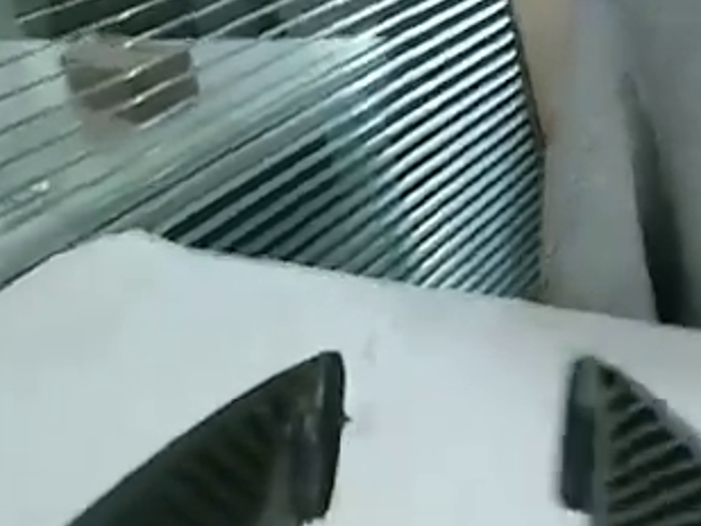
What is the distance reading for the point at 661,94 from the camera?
0.48 meters

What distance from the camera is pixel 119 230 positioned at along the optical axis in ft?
2.71

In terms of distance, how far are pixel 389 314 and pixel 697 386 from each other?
0.598 ft

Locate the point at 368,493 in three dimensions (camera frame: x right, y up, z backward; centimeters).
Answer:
(0.8, -10.2, -45.9)

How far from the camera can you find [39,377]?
0.61 metres

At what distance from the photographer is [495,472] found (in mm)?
450

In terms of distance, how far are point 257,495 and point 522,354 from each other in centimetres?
43.0

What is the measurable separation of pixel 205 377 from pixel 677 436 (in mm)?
474

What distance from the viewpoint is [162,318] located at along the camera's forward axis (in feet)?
2.08

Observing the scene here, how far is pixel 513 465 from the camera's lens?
45.2 cm

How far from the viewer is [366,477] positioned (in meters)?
0.47

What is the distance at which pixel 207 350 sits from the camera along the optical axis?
0.59m

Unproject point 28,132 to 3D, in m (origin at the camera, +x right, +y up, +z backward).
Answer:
(-0.231, 0.094, -0.755)

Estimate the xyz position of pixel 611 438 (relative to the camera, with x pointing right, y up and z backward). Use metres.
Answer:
(0.029, -0.019, -0.112)

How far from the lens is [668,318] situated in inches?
21.52

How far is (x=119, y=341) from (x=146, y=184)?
0.24 meters

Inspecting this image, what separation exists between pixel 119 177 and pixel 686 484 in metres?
0.75

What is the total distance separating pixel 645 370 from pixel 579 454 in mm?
388
